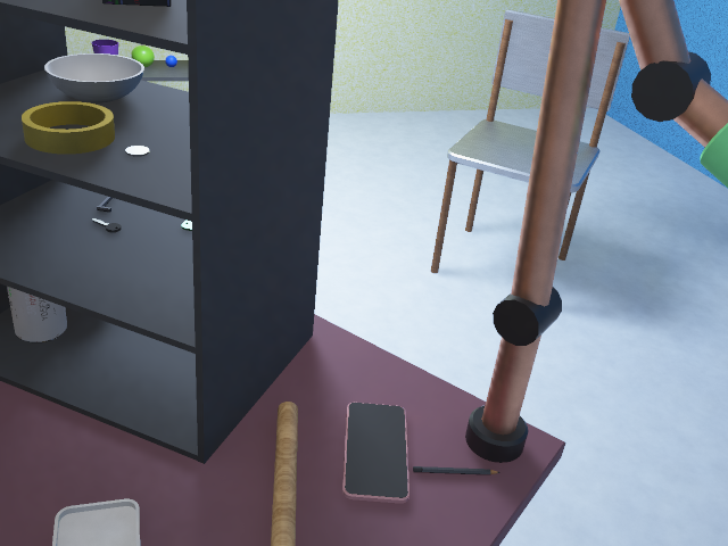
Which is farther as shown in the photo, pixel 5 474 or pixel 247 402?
pixel 247 402

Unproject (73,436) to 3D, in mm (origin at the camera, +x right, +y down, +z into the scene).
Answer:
(-340, 191, 874)

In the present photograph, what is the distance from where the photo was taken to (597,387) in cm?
220.8

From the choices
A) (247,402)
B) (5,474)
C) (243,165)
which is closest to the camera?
(243,165)

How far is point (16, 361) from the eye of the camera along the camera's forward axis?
962 mm

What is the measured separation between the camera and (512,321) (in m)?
0.808

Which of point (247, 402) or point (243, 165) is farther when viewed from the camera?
point (247, 402)

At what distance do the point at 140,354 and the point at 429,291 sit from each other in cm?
165.3

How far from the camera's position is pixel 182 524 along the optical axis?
2.568 ft

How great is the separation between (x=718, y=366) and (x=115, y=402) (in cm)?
202.8

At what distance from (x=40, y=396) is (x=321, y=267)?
173.4 centimetres

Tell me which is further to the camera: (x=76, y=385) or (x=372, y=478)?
(x=76, y=385)

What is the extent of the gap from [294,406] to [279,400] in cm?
4.7

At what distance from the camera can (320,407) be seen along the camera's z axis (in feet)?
3.138

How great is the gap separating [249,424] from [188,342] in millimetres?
184

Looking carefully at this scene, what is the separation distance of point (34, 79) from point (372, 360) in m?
0.579

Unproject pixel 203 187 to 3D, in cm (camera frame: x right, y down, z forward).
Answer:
(-14.7, -7.8, 68.1)

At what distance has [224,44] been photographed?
2.124ft

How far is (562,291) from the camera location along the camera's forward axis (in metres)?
2.652

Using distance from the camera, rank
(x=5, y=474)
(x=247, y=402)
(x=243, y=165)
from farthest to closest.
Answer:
(x=247, y=402)
(x=5, y=474)
(x=243, y=165)

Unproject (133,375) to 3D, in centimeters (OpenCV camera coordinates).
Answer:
(-29.6, 13.2, 96.0)

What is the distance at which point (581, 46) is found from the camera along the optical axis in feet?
2.189

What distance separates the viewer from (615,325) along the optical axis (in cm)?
249.9
